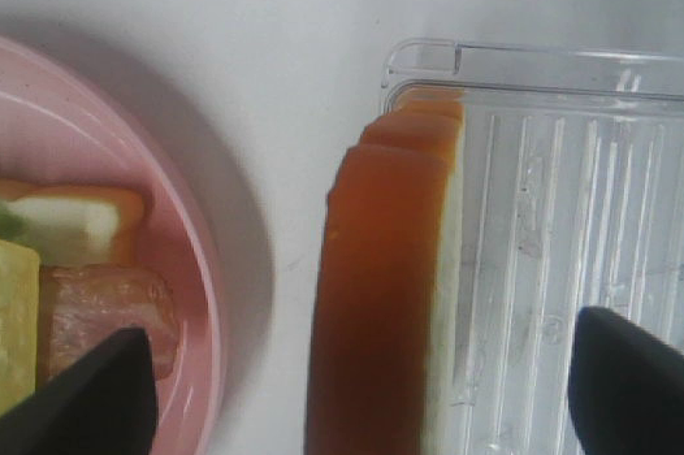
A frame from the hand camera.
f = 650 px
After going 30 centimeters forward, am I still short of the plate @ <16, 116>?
No

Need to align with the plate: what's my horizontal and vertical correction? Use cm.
Left: 11.9 centimeters, up: 1.4 centimeters

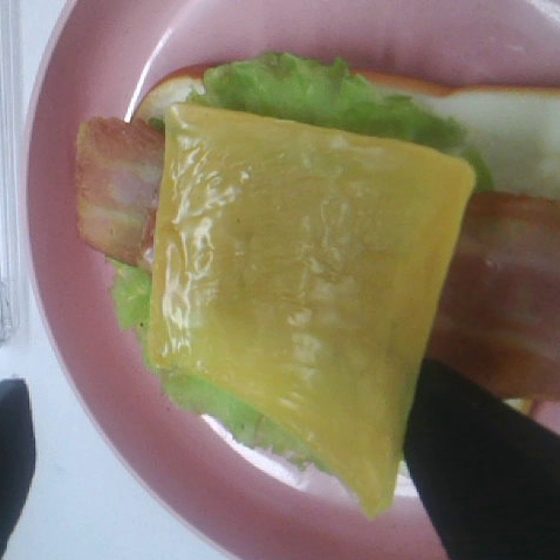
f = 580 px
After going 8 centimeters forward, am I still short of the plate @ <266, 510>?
No

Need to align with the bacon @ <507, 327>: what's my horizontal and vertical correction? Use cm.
Right: 6.3 centimeters, up: 1.5 centimeters

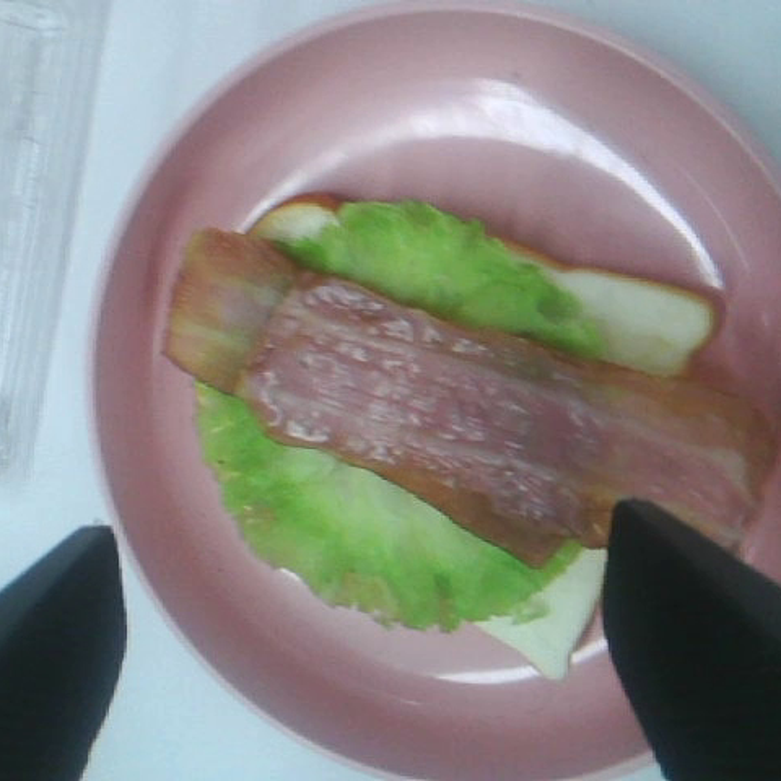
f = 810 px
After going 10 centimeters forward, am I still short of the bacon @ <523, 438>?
No

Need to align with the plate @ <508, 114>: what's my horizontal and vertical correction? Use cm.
Right: 4.8 centimeters, up: 5.5 centimeters

